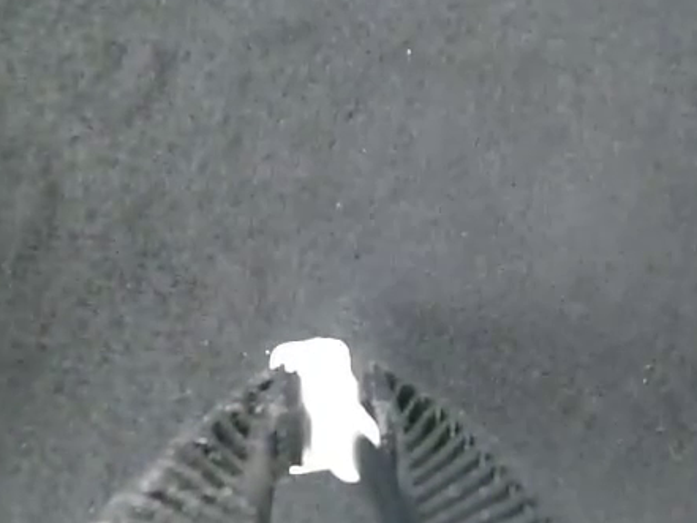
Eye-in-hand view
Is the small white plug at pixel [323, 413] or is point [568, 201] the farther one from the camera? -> My answer is point [568, 201].
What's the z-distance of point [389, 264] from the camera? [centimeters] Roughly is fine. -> Roughly 17 cm from the viewpoint.
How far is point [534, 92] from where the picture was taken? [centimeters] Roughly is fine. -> Maybe 18 cm.
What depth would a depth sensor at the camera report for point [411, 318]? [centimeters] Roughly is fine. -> The camera is 17 cm from point [411, 318].
